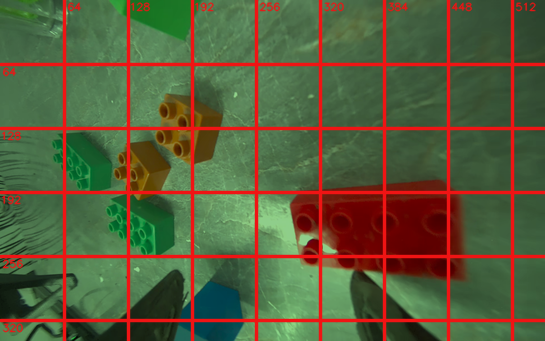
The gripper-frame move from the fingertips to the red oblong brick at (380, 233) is five centimetres right, three centimetres up and zero centimetres back.
